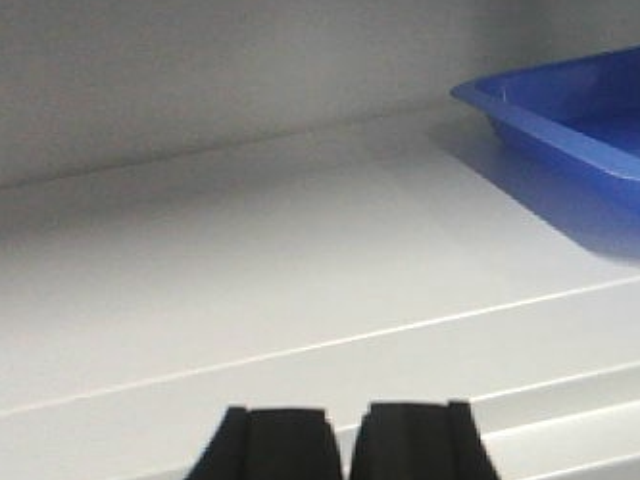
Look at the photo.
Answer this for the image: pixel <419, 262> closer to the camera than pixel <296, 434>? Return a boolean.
False
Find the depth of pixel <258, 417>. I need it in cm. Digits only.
10.9
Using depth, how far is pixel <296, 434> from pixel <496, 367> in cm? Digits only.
16.2
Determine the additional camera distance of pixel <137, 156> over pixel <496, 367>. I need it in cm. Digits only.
35.6
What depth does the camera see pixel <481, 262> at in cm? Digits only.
33.4
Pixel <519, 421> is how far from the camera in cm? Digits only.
23.5
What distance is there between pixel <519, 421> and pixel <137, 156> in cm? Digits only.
42.7
